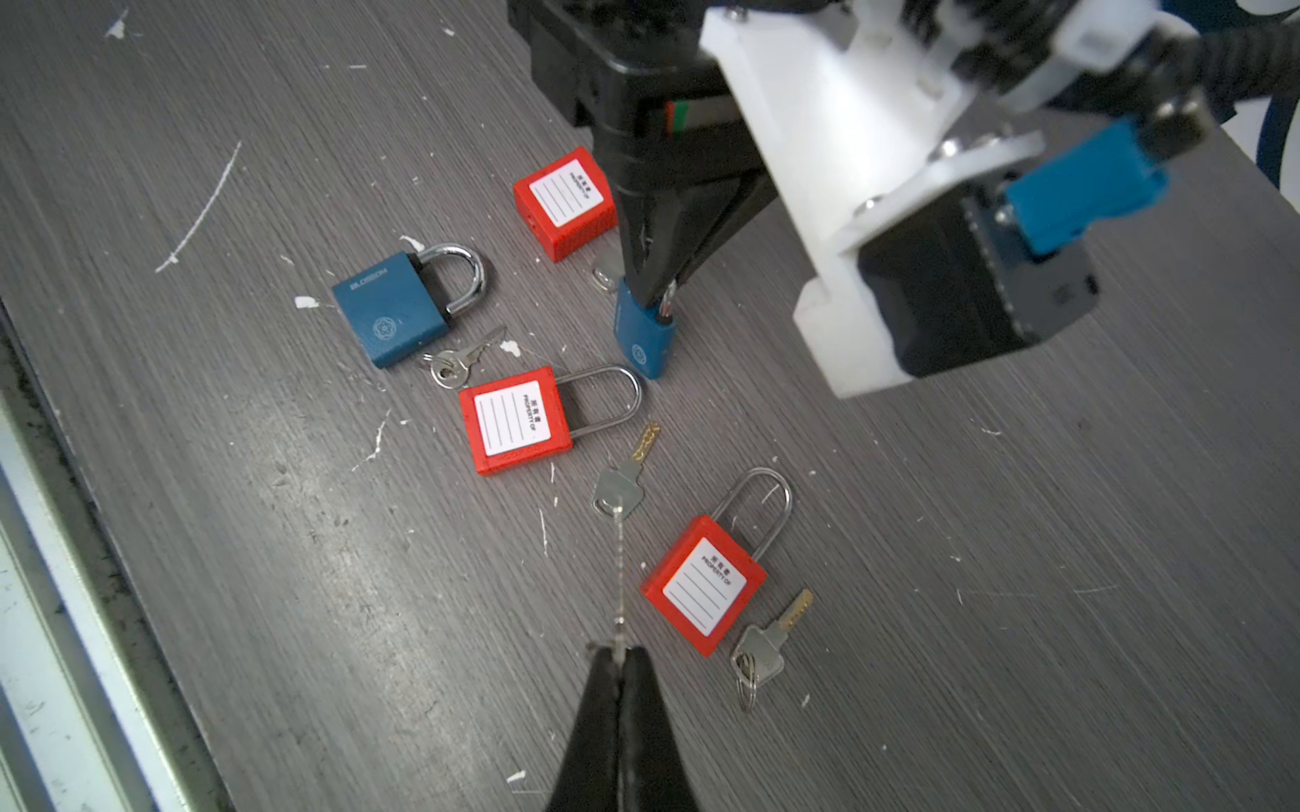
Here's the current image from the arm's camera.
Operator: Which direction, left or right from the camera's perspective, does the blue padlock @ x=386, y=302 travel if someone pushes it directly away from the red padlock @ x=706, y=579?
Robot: Left
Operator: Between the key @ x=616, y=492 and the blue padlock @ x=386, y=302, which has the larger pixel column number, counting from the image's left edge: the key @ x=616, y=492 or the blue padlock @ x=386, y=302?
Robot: The key
